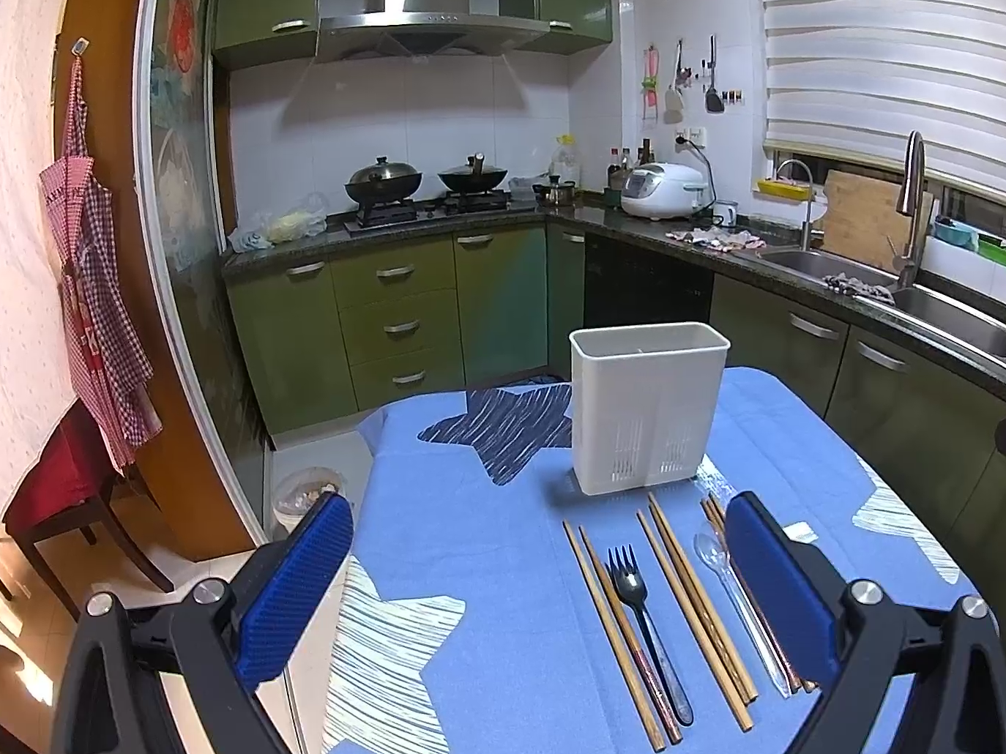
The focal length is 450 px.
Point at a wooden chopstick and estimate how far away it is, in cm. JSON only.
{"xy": [591, 583], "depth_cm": 34.4}
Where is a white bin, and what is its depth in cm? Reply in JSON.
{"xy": [644, 382], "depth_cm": 38.5}
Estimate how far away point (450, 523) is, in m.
0.41
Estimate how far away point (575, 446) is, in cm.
44.5
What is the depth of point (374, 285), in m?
1.55
